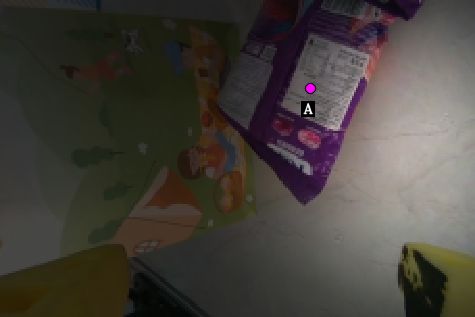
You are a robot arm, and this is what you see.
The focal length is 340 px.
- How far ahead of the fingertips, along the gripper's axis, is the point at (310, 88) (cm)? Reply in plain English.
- The point at (310, 88): 18.1 centimeters.
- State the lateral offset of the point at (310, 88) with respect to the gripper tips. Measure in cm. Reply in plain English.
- I'd say 3.8 centimeters to the right.
